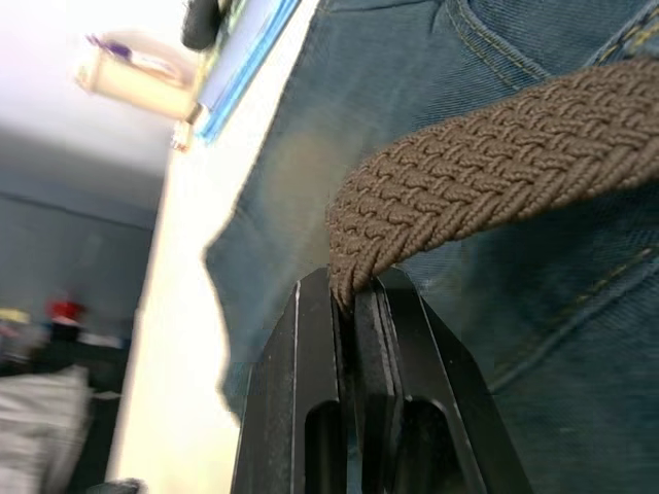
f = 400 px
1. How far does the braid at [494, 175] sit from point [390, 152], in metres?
0.021 m
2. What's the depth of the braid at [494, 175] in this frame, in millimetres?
69 mm
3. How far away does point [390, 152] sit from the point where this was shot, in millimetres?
81 mm
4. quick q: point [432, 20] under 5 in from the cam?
Nope
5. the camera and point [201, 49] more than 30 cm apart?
Yep
